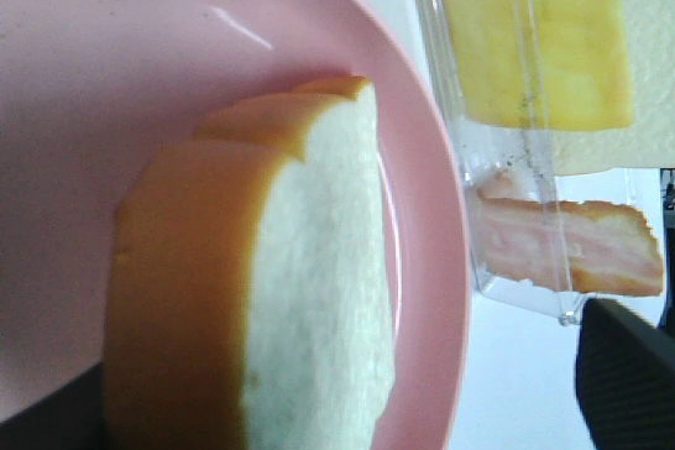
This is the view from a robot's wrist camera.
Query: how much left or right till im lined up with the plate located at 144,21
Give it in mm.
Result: 60 mm left
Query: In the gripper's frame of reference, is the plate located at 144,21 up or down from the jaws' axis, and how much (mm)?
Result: 56 mm up
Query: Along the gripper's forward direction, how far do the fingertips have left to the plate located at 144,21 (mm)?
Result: 53 mm
